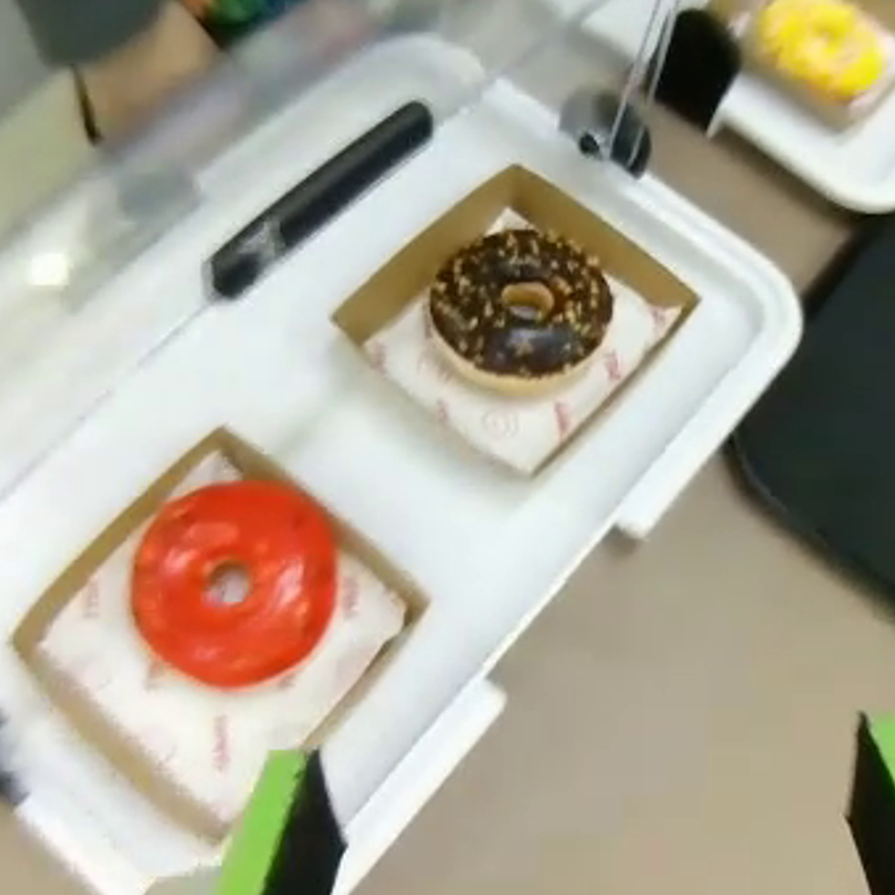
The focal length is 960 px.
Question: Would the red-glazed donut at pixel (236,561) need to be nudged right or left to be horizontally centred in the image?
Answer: right

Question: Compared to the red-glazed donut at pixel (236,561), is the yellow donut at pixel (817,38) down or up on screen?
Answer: up

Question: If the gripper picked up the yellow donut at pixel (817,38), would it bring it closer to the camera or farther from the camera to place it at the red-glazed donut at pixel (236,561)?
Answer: closer

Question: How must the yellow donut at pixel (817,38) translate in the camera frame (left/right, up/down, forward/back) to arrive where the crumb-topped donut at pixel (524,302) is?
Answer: 0.197 m to the left, then 0.209 m down, then 0.108 m back

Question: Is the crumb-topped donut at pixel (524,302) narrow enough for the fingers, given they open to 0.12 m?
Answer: yes

